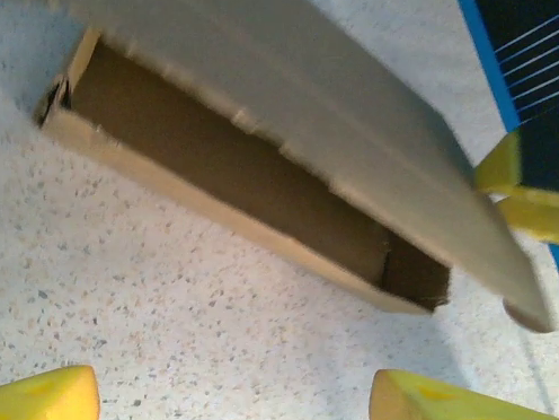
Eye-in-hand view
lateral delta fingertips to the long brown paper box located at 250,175 I need to move sideways to line up with the long brown paper box located at 250,175, and the move is 0.011 meters to the right.
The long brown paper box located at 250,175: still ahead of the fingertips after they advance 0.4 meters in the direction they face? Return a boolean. false
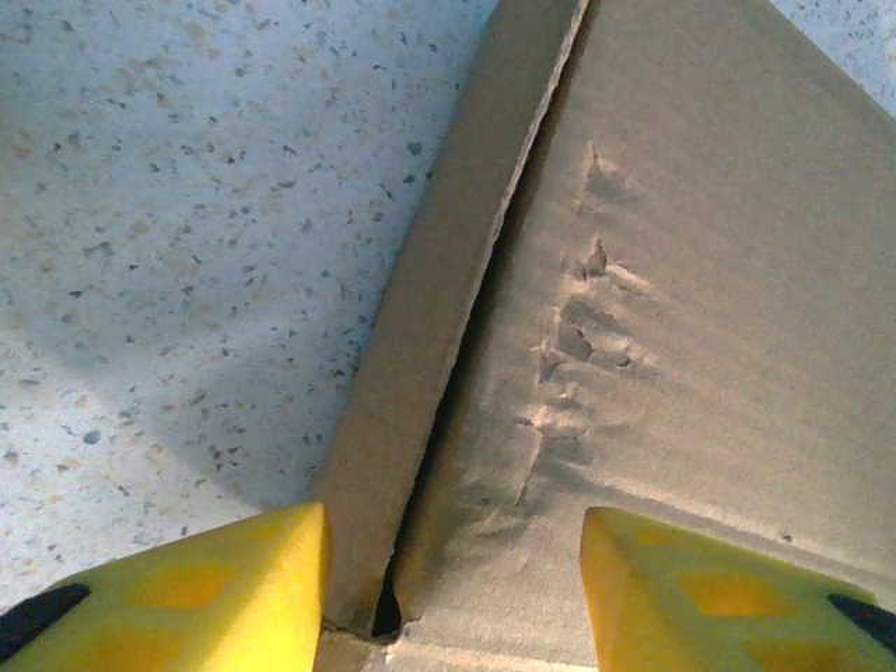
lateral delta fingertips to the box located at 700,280 I need to move sideways to line up with the box located at 700,280, and the move is 0.069 meters to the right.
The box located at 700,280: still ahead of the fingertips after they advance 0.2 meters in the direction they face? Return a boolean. false
